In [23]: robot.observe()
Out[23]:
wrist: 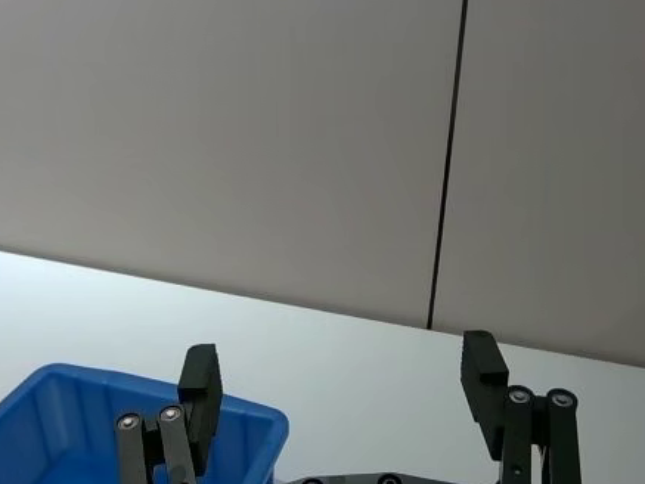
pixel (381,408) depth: 18.7 in
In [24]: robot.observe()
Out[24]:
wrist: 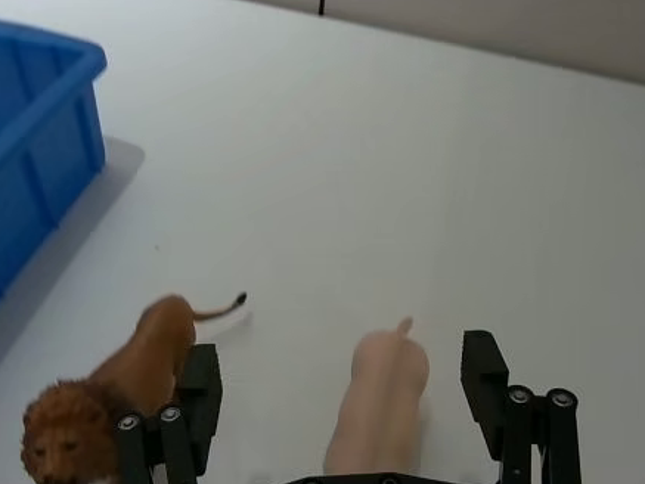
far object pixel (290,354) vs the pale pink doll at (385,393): pixel (290,354)
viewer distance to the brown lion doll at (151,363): 8.0 in
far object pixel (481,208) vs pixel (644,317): pixel (481,208)
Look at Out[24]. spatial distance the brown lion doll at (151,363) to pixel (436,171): 8.9 in
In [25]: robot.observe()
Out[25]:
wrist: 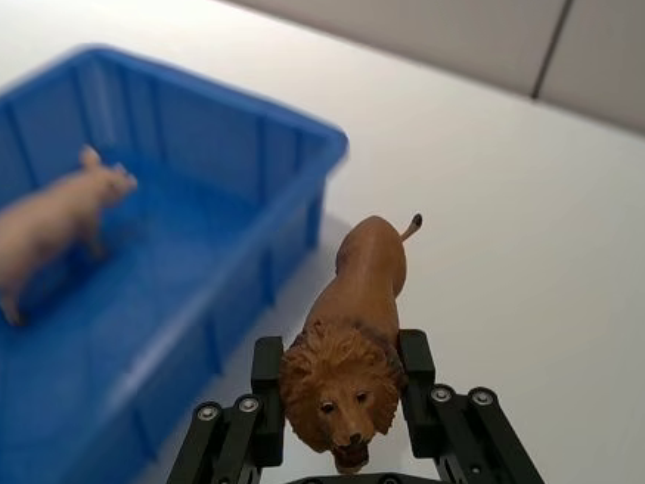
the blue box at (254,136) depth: 12.7 in
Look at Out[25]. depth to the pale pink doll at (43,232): 10.7 in
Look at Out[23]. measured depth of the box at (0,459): 14.2 in
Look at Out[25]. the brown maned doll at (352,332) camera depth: 6.3 in
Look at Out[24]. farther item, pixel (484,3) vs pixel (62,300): pixel (484,3)
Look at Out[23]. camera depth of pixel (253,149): 21.9 in
